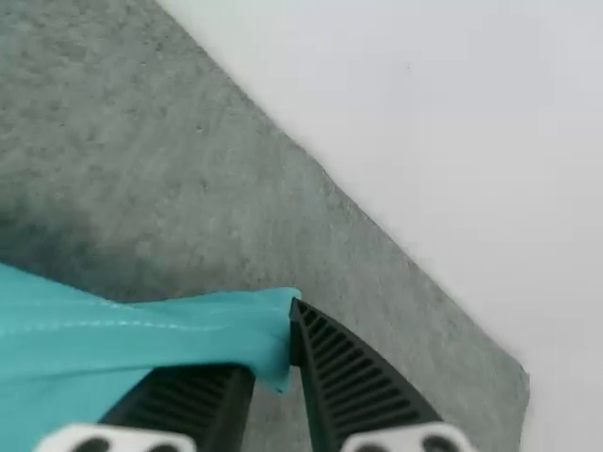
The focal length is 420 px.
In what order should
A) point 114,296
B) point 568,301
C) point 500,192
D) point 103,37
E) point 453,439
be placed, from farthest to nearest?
point 568,301 → point 500,192 → point 103,37 → point 114,296 → point 453,439

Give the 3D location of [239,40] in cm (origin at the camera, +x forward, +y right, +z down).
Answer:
(35.5, -5.9, -15.5)

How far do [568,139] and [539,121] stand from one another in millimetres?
25

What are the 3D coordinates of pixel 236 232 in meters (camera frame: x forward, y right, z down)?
(0.337, -0.059, 0.004)

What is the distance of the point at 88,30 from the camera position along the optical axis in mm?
297

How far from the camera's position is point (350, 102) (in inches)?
14.17

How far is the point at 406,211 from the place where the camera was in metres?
0.424

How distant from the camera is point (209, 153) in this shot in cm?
33.7

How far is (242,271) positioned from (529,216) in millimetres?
250

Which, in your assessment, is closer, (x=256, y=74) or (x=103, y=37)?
(x=103, y=37)

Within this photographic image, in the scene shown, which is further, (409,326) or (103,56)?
(409,326)

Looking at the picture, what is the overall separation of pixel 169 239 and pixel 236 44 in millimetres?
175

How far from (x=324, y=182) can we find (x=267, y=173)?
0.213 ft

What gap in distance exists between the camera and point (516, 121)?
1.033 feet

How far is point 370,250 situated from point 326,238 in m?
0.058

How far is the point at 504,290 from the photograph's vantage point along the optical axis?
0.446m

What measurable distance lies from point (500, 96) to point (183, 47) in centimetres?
24.6

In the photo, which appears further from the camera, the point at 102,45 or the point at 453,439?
the point at 102,45

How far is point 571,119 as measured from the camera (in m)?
0.297

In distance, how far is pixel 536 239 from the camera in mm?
383

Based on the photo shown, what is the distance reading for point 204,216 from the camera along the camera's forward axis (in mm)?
323

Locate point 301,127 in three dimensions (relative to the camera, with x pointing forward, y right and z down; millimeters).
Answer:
(394, -9, -92)

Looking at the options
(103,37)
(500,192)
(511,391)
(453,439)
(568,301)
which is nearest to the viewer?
(453,439)
